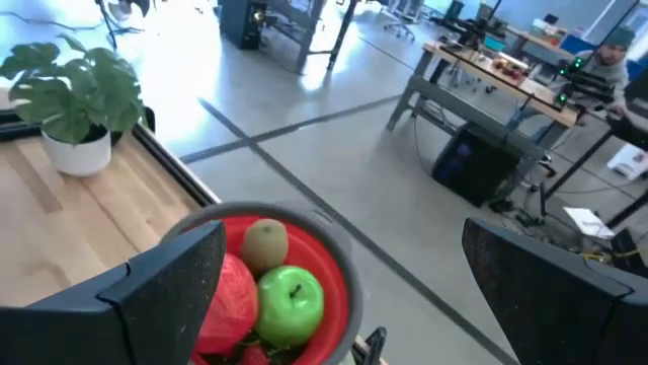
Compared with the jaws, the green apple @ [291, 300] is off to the left.
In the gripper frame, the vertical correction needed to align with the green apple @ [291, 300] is 161 mm down.
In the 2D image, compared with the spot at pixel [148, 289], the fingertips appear higher.
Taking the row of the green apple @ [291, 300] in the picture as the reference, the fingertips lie above it.
